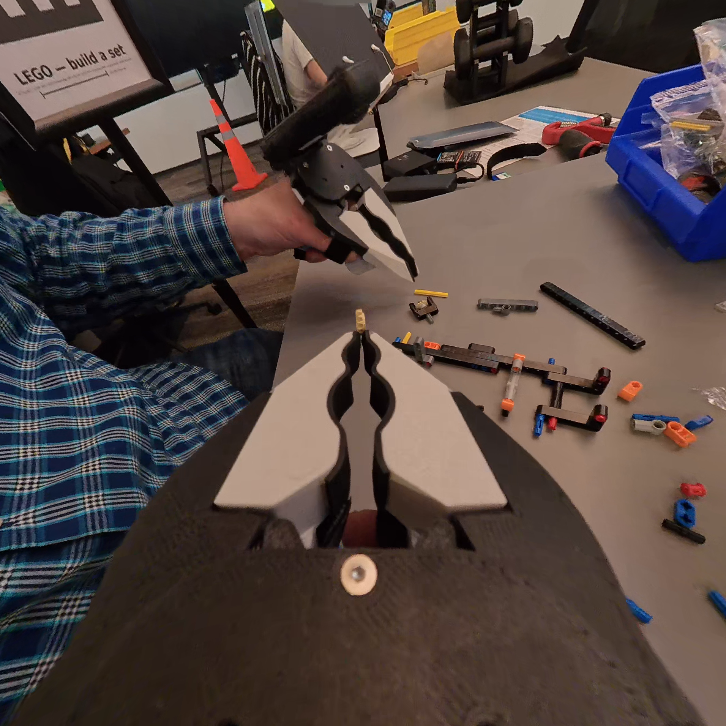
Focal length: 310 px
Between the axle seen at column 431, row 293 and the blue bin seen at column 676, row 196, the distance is 22.9 centimeters.
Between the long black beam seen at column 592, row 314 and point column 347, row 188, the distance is 25.5 centimeters.
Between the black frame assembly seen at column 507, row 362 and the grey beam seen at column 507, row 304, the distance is 7.5 centimeters.
